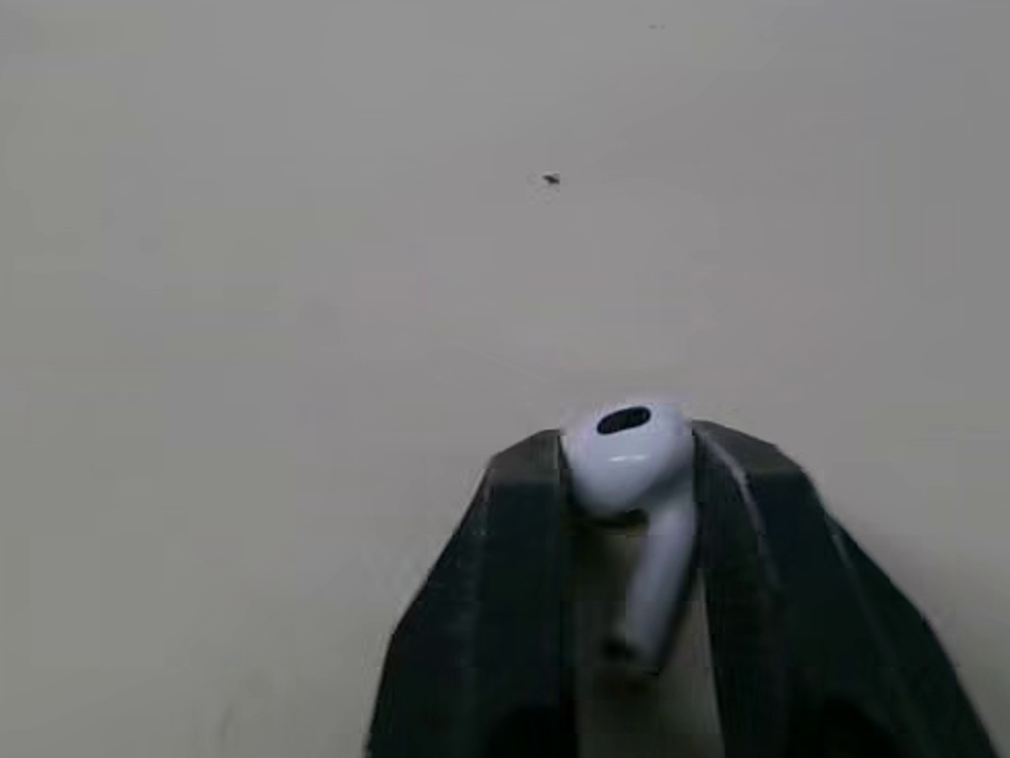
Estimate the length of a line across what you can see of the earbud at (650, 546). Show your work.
Real size ≈ 2.7 cm
Edges: (619, 404), (671, 638)
Size in the image = sqrt((671 - 619)^2 + (638 - 404)^2) = 240 px
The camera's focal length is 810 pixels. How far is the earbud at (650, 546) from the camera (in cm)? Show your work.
Depth = focal length * real size / size in the image = 810 * 2.7 / 240 = 9.1 cm
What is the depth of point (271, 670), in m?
0.093
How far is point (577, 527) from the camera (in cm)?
9.3
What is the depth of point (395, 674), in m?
0.063
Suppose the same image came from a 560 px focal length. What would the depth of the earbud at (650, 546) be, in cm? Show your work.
Depth = focal length * real size / size in the image = 560 * 2.7 / 240 = 6.3 cm
